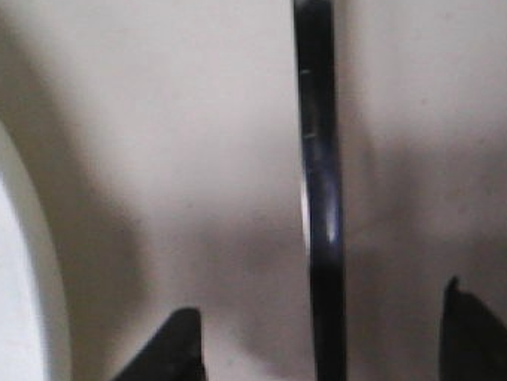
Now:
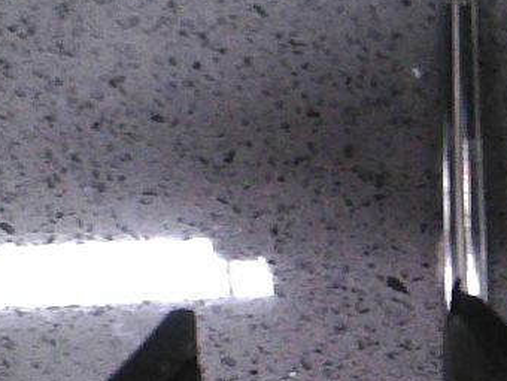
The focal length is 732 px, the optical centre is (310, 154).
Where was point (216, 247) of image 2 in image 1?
out of view
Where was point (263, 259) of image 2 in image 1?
out of view
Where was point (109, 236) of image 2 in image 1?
out of view
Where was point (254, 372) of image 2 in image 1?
out of view
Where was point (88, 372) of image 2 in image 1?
out of view
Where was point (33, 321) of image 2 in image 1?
out of view
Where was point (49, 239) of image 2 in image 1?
out of view
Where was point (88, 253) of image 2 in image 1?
out of view
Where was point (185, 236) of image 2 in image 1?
out of view
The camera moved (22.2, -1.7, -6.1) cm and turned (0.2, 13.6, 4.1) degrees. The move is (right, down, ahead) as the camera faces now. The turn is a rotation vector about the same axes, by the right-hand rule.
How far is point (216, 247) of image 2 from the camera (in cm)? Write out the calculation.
Same point in image 1: out of view, so can't triangulate
Depth by eye ≈ 19.8 cm
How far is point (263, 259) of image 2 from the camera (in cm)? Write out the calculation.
Same point in image 1: out of view, so can't triangulate
Depth by eye ≈ 19.8 cm
